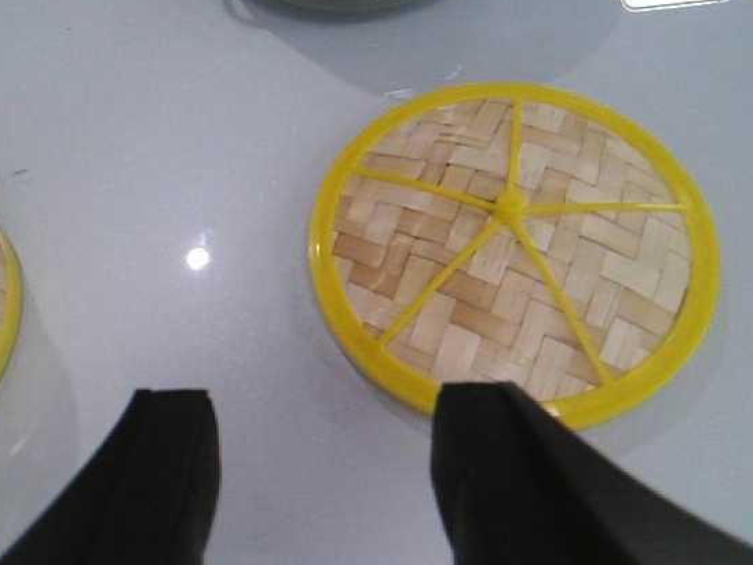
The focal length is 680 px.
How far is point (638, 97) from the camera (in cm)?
44.4
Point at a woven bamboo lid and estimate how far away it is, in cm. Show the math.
Pixel: (507, 233)
Edge pixels: (311, 232), (718, 270)
Apparent size = sqrt((718 - 311)^2 + (270 - 232)^2) = 409 px
True size ≈ 21.9 cm
Depth = focal length * true size / apparent size = 680 * 21.9 / 409 = 36.4 cm
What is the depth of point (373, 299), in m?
0.371
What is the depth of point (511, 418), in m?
0.096
